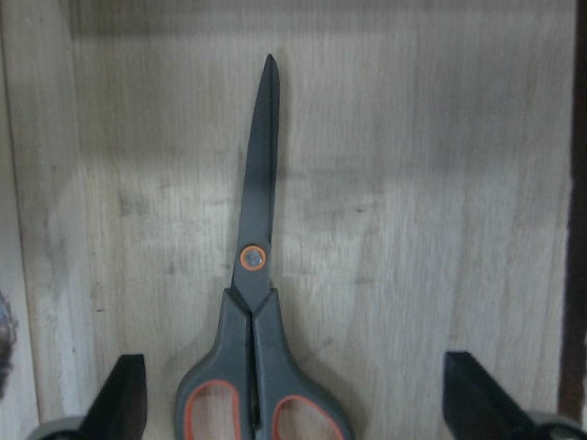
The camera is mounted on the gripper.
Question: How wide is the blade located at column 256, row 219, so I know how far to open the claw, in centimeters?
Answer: Maybe 1.3 centimeters.

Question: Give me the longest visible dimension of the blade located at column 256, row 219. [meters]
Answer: Best guess, 0.096 meters.

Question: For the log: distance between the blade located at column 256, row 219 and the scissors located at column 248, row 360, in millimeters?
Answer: Somewhere around 61 millimeters.

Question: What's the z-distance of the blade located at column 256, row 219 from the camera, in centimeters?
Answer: About 20.1 centimeters.

